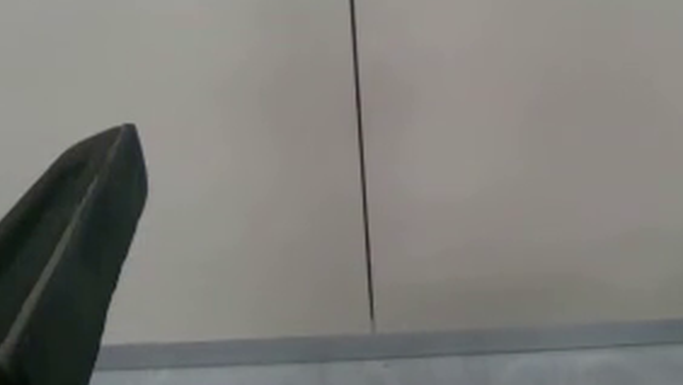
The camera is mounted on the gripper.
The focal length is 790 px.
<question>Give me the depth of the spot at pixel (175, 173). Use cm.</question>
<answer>64.3 cm.</answer>
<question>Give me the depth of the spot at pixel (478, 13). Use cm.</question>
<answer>55.3 cm.</answer>
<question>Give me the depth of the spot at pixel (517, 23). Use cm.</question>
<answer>55.7 cm.</answer>
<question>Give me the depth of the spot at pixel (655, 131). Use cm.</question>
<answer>61.9 cm.</answer>
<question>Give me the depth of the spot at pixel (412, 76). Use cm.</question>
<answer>58.7 cm.</answer>
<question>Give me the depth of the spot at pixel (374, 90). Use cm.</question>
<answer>59.5 cm.</answer>
